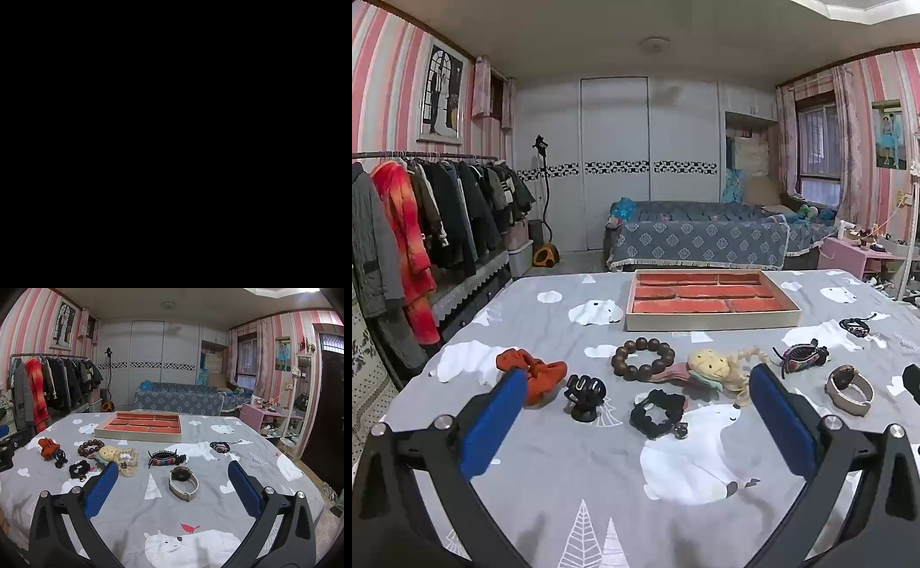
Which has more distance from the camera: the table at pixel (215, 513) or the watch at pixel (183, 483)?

the watch

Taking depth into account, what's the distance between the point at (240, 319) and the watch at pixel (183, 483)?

386 centimetres

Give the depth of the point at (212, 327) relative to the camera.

310 centimetres

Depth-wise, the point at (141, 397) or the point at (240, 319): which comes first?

the point at (141, 397)

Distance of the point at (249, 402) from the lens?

196 centimetres

